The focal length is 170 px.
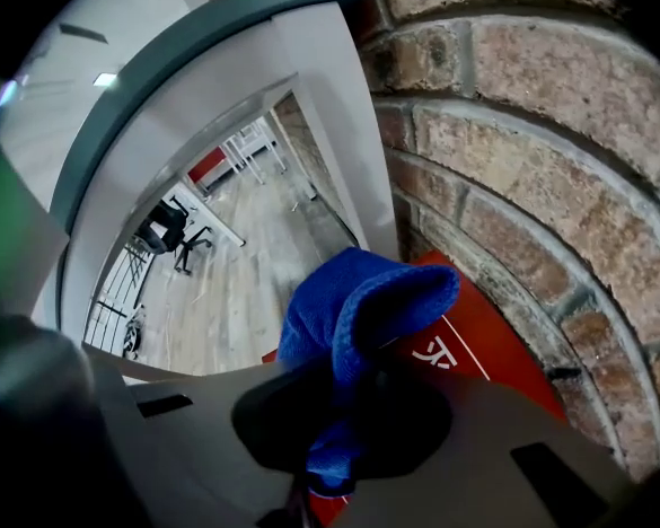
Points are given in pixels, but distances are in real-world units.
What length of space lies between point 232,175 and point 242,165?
30.6cm

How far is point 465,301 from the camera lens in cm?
9.4

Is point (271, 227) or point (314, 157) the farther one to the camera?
point (271, 227)

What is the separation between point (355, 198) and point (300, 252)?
35.39 inches

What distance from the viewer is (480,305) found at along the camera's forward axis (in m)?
0.088

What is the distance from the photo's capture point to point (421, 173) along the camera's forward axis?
5.98 inches

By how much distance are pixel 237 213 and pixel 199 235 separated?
610 mm

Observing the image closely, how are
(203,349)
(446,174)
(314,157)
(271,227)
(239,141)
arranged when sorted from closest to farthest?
(446,174), (314,157), (203,349), (271,227), (239,141)

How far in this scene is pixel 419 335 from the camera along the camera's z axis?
0.099m

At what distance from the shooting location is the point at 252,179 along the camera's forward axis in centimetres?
243.2

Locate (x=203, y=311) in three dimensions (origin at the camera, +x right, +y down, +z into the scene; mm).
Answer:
(-987, 367, 1157)

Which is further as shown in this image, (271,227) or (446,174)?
(271,227)

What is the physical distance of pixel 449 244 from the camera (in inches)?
6.73

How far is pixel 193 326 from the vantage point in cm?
112.7

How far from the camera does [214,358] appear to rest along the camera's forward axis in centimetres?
87.8

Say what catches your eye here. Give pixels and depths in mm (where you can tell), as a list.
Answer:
- red fire extinguisher box [476,357]: 74 mm
- blue cloth [359,302]
- brick wall [522,142]

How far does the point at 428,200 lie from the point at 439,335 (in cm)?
14.7

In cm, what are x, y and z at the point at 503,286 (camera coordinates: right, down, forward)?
(16.2, 2.1, 11.4)
